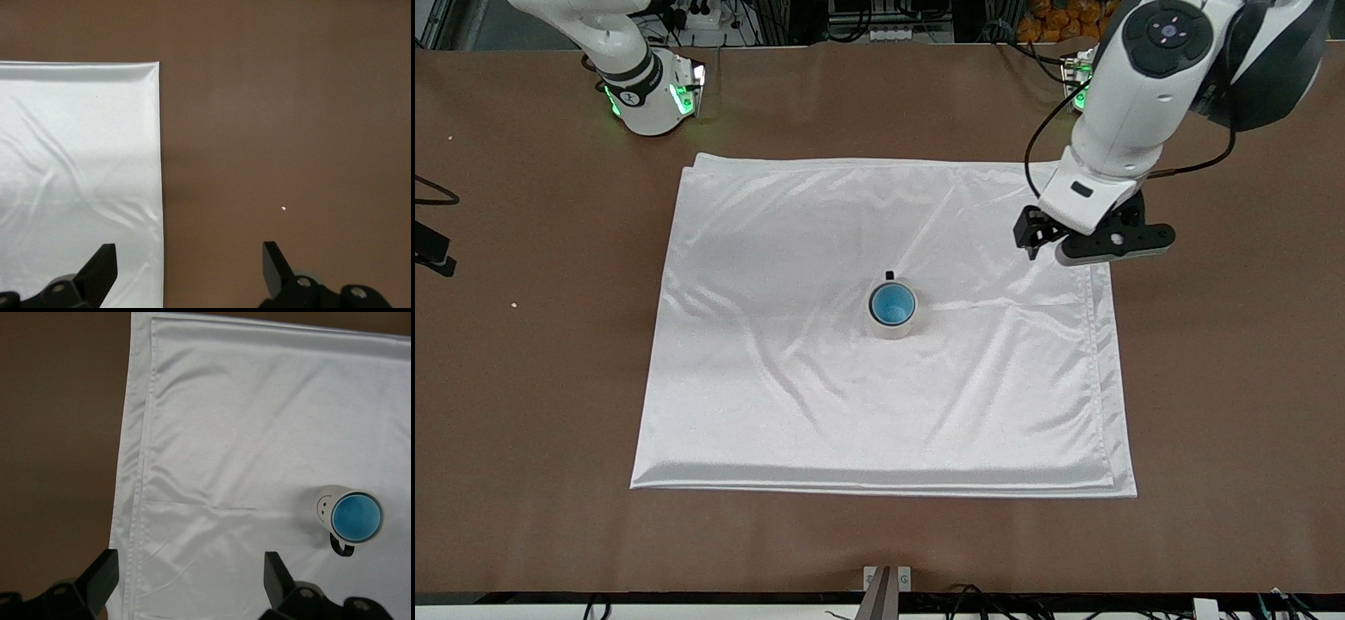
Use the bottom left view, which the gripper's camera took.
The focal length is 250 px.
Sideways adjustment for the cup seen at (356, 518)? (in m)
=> It comes to 0.257 meters to the right.
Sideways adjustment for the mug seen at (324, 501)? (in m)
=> It comes to 0.218 meters to the right.
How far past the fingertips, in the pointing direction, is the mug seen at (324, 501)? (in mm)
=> Estimated 276 millimeters.
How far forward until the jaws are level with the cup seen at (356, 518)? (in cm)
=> 24.3 centimeters along the approach axis.
